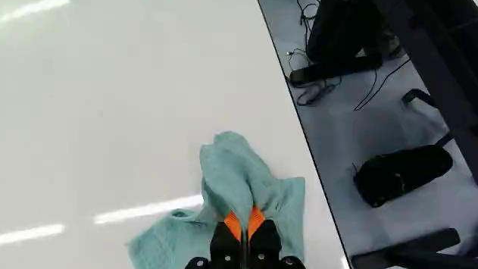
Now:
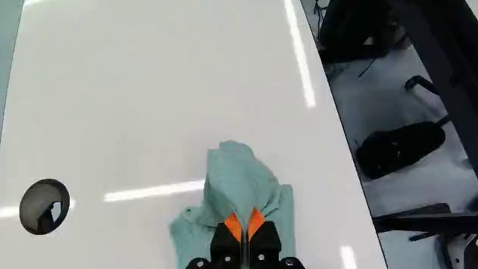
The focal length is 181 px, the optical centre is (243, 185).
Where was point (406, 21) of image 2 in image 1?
[411, 49]
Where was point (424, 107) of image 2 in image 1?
[424, 120]
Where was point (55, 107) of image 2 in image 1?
out of view
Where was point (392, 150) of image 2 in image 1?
[395, 182]
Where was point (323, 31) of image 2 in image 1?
[311, 44]
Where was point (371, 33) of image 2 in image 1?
[364, 45]
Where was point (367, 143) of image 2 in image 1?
[366, 168]
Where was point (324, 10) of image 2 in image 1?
[311, 20]
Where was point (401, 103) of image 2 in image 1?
[400, 119]
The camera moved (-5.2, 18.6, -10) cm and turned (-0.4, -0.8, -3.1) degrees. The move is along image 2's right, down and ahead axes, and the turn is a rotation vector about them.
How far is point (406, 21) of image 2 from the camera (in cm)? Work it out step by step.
Same point in image 1: (411, 49)
Lens distortion: too large to triangulate
Depth by eye ≈ 54.7 cm
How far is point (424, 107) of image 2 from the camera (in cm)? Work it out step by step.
Same point in image 1: (424, 120)
Lens distortion: too large to triangulate
Depth by eye ≈ 118.1 cm
